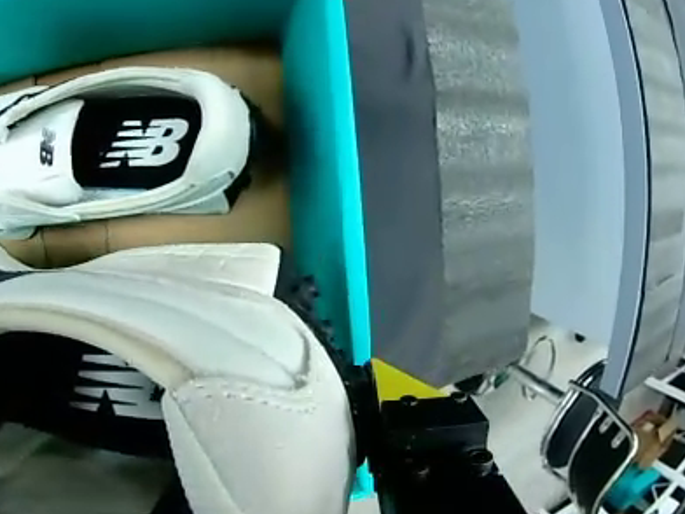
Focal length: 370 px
Query: what is distance of the spot at (315, 408) to the camera
A) 13.7 cm
B) 4.1 cm
C) 7.5 cm
Result: C)
Query: From the camera's point of view, which is nearer: the spot at (514, 409) or the spot at (184, 201)?
A) the spot at (184, 201)
B) the spot at (514, 409)
Result: A)
Query: From the camera, how far is the spot at (346, 177)?
A) 32.4 cm
B) 14.8 cm
Result: B)
Query: I'm trying to figure out if the spot at (287, 371) or the spot at (147, 63) is closer to the camera. Which?
A) the spot at (147, 63)
B) the spot at (287, 371)
Result: B)
